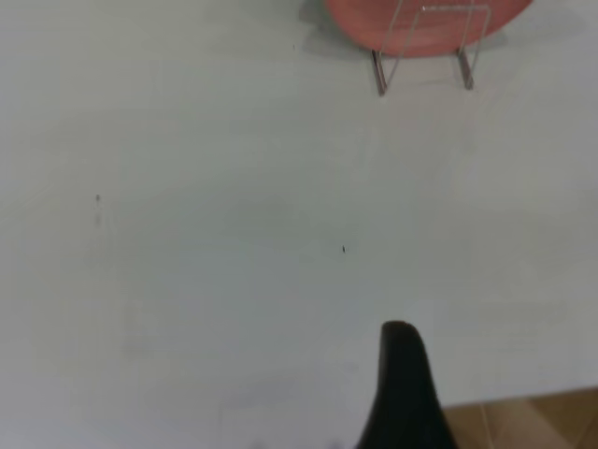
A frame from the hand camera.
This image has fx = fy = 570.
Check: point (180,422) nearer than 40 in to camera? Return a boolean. true
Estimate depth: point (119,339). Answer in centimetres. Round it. ~46 cm
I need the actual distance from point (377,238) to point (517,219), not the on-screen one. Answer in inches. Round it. ~5 in
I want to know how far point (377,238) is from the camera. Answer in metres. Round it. ~0.49 m
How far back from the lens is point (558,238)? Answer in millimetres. ~495 mm
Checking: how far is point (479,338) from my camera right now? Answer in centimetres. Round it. ~46 cm
